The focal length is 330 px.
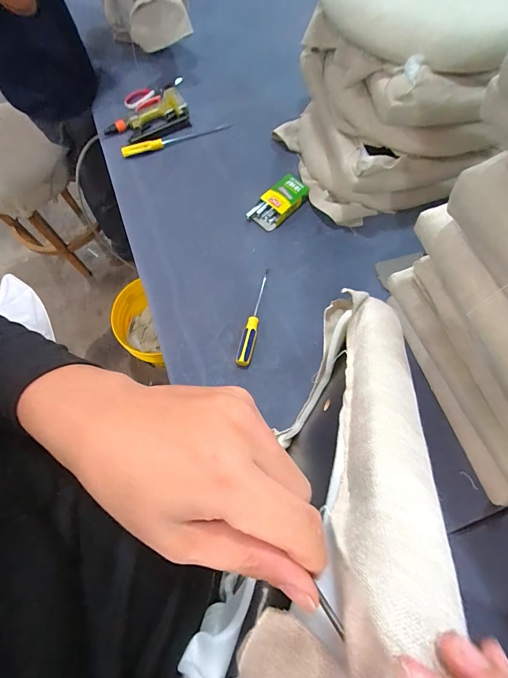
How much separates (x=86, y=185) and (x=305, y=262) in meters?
1.045

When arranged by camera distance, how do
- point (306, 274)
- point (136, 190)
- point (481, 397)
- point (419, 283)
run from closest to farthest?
1. point (481, 397)
2. point (419, 283)
3. point (306, 274)
4. point (136, 190)

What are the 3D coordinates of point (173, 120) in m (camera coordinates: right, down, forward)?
(-0.226, -0.615, 0.934)

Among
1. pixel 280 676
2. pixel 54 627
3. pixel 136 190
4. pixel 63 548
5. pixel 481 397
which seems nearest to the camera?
pixel 280 676

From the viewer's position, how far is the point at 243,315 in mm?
773

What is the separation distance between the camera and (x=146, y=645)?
0.909 ft

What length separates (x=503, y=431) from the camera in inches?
22.26

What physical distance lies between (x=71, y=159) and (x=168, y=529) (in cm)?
138.4

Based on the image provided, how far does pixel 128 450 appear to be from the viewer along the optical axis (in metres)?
0.157

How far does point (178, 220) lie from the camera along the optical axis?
85.5 cm

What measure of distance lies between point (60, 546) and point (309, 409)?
38.0cm

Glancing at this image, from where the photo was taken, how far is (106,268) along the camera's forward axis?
1.739 m

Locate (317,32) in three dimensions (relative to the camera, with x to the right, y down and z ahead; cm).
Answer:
(14.0, -67.9, 73.5)

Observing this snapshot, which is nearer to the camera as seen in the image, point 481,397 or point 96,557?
point 96,557

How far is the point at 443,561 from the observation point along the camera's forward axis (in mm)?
181

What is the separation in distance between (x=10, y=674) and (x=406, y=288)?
0.698 metres

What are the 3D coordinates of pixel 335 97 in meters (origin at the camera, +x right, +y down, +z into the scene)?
(0.183, -0.543, 0.748)

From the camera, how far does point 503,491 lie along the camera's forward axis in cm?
61.0

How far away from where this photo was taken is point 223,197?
869 millimetres

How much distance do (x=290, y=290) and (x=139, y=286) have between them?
2.351ft

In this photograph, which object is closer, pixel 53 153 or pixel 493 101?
pixel 493 101

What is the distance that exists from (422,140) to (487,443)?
61.3cm

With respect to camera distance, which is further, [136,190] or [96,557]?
[136,190]
